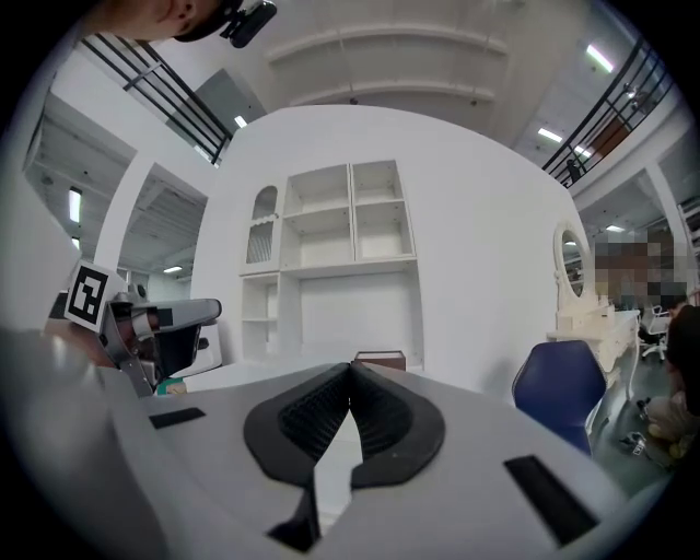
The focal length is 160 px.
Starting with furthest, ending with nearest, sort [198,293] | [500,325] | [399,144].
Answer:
1. [198,293]
2. [399,144]
3. [500,325]

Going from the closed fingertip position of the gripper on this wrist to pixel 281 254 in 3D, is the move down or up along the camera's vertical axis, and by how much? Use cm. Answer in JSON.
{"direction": "up", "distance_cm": 19.4}

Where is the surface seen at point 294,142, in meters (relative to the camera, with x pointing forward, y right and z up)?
(1.289, -0.550, 1.346)

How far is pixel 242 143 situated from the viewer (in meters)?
1.52

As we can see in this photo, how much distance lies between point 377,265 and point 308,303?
0.51m

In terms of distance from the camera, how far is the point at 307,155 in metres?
1.21

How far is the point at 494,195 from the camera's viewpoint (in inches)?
35.40

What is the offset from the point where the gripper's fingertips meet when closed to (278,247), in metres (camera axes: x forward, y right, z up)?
(0.722, -0.381, 0.228)

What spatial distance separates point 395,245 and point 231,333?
1.35m

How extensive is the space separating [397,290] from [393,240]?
0.31m

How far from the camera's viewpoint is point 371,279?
976 mm

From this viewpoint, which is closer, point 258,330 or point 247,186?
point 258,330

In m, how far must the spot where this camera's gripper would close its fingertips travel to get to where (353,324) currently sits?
0.87

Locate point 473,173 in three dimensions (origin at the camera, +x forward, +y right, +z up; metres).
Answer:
(0.951, 0.922, 0.813)

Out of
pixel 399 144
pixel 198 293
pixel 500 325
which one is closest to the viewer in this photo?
pixel 500 325

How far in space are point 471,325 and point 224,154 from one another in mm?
3179

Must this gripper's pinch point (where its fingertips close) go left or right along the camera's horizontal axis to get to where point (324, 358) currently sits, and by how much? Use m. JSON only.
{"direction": "left", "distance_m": 0.157}

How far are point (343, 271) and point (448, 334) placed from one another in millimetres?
692

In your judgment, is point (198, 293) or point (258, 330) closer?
point (258, 330)

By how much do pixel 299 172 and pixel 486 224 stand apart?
126.6cm

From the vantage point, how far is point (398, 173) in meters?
0.80

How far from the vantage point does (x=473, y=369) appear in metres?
0.77

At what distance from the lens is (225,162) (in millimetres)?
1507

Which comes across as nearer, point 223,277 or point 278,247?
point 278,247

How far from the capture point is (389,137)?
1.11 meters

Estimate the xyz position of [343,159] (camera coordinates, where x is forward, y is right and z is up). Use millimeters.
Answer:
(1135, -57, 962)

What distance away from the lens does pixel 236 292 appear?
1117 millimetres
